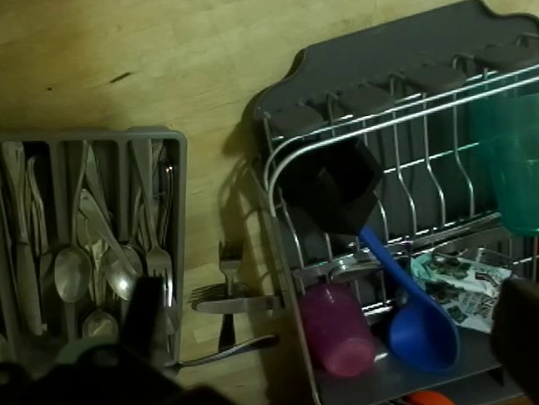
The purple cup located at (337,338) is the target. Which way does the green cup located at (536,154) have to move in the image to reach it, right or left?
Answer:
left
Toward which side of the frame must the blue ladle be moved to get to the green cup located at (536,154)? Say left or right.
Answer:
right
Is the purple cup located at (337,338) over 0.03 meters wide? Answer yes or no.
Answer:
yes
If you use the purple cup located at (337,338) as a reference, is the sachet on the left or the right in the photo?
Answer:
right
